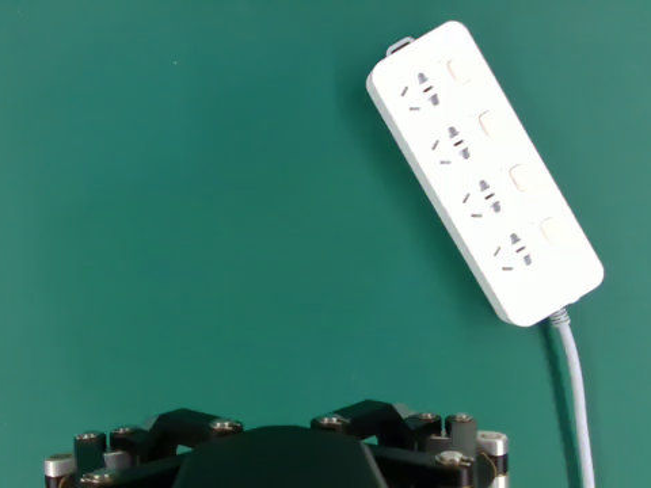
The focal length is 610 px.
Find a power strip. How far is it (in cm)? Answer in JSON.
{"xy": [448, 114], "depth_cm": 42.1}
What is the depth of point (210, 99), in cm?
44.4
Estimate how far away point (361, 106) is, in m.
0.446
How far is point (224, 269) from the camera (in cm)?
44.7
